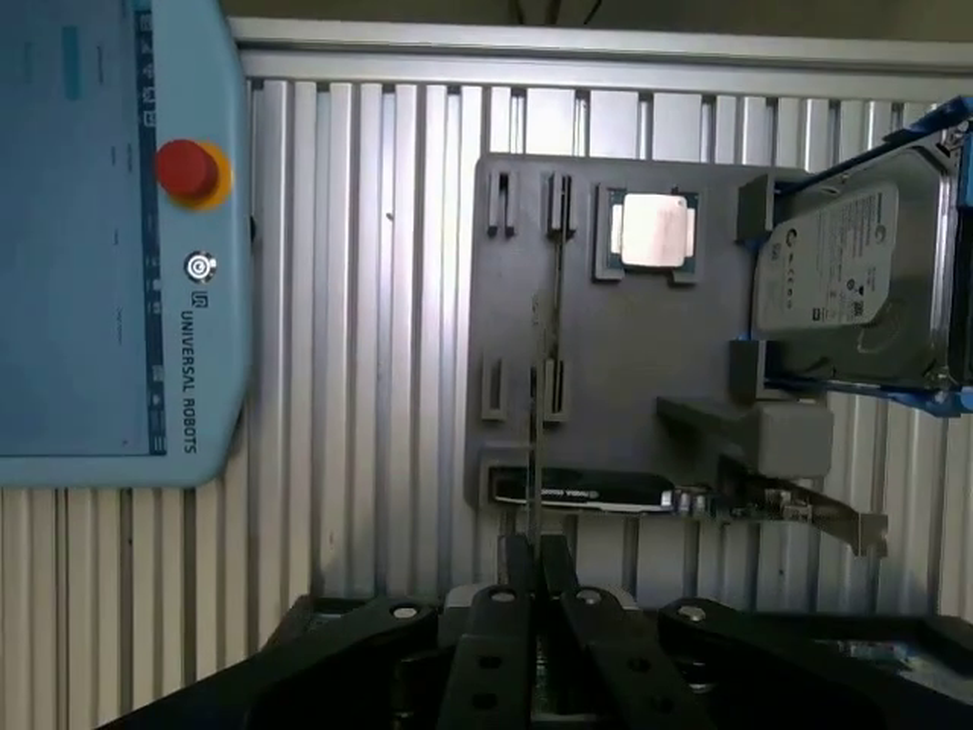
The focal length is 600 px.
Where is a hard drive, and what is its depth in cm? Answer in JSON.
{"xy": [862, 262], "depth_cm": 27.0}
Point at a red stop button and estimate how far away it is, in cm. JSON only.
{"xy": [187, 174], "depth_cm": 30.7}
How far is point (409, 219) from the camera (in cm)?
36.9
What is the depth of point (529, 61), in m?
0.373
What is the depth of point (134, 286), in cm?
33.5
